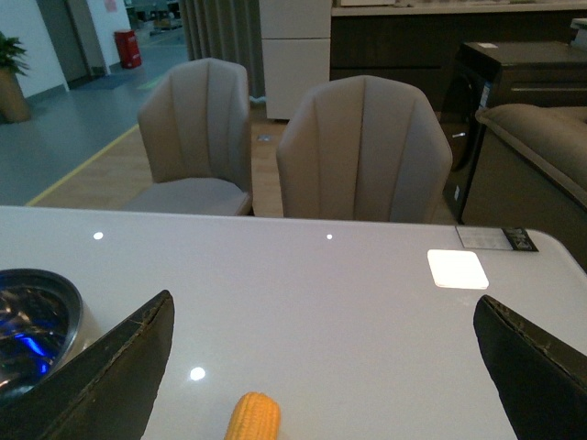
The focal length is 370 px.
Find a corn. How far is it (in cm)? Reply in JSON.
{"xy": [255, 417], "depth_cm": 38.0}
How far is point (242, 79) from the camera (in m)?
1.237
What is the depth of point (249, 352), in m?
0.511
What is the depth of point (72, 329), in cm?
36.0
